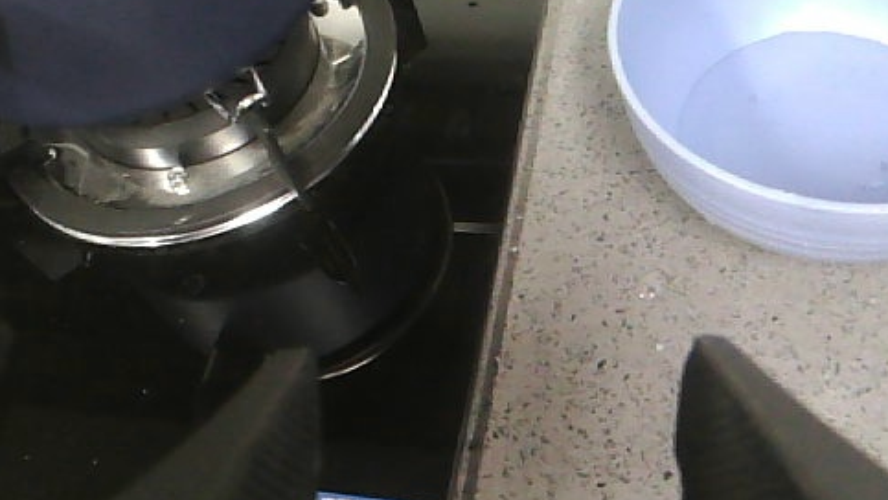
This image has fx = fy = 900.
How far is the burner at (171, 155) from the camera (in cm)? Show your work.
Actual size ≈ 15.9 cm
Edges: (39, 214), (395, 57)
Size in pixels = √((395 − 39)² + (214 − 57)²) = 389 px
Distance = focal length × actual size / size in pixels = 900 × 15.9 / 389 = 36.8 cm
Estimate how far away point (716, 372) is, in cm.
10.1
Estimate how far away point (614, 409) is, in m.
0.296
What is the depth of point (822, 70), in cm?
35.6
